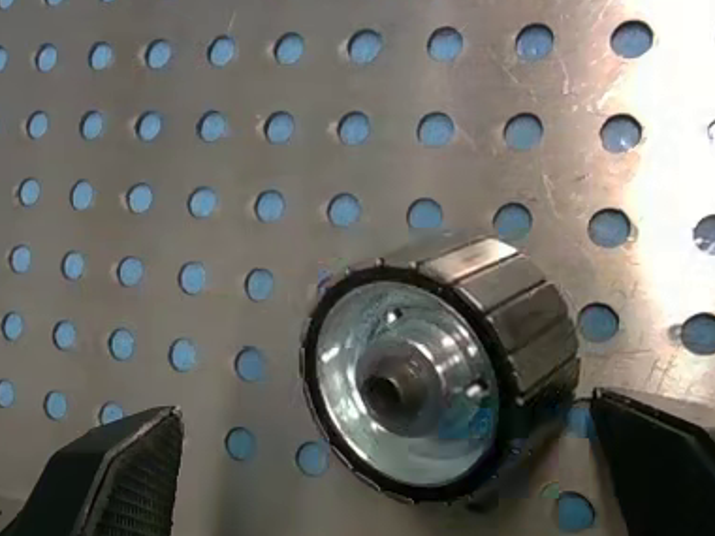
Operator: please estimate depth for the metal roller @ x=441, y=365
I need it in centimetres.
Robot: 10.6 centimetres
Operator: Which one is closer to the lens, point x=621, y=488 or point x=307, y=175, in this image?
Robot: point x=621, y=488
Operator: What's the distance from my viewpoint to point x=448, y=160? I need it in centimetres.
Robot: 13.3 centimetres
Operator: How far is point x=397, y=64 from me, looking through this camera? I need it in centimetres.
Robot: 13.9 centimetres
